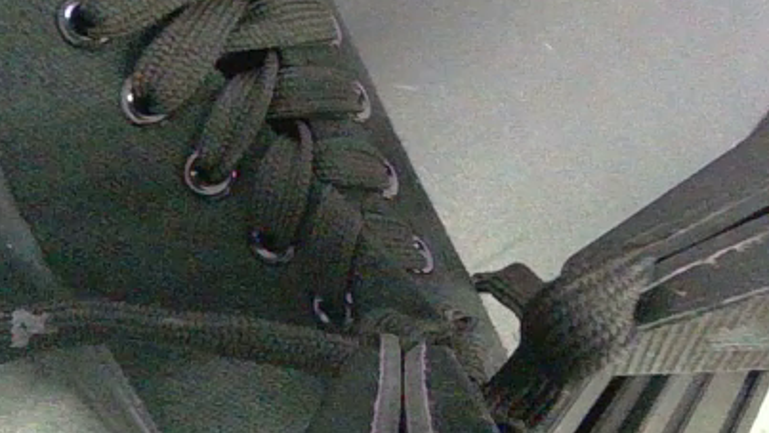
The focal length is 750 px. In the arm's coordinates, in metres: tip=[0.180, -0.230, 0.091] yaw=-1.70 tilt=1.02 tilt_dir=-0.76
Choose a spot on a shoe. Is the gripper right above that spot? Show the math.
Shoe: pixel (31, 121)
Going straight down, the gripper lands at: (197, 377)
Gap right in the image ~ -0.033 m
Gap up in the image ~ 0.040 m
Image right, in the arm's axes = (cos(yaw), sin(yaw)) = (cos(-1.70), sin(-1.70)) = (-0.129, -0.992)
Image up, in the arm's axes = (-sin(yaw), cos(yaw)) = (0.992, -0.129)
Move = gap right * image right + gap up * image up = -0.033 * (-0.129, -0.992) + 0.040 * (0.992, -0.129) = (0.044, 0.028) m
Target = tip + move = (0.180, -0.230) + (0.044, 0.028) = (0.224, -0.202) m
Distance to move = sqrt(0.044**2 + 0.028**2) = 0.052 m
Lined up (within 0.02 m)? 0.052 >= 0.02, so no
